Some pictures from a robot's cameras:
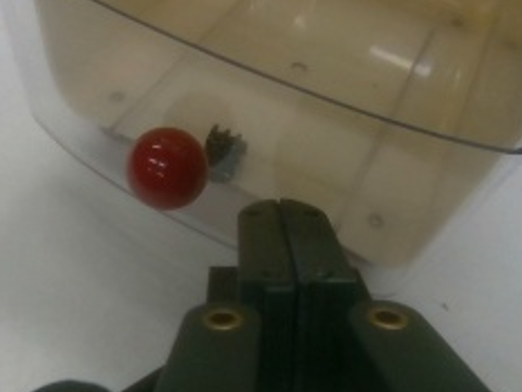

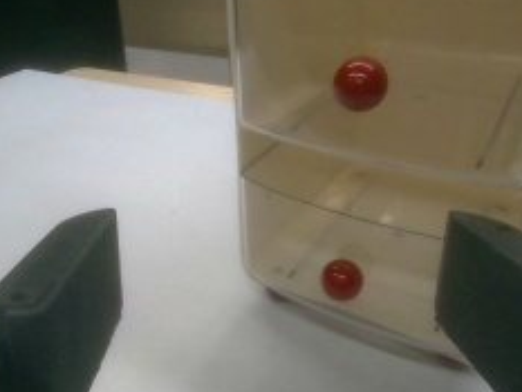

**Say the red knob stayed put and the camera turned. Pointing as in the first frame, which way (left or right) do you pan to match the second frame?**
left

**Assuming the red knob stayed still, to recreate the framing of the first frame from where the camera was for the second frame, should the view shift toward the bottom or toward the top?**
toward the bottom

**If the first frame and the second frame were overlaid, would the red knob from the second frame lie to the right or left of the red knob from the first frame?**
right

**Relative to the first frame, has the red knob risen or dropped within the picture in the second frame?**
dropped

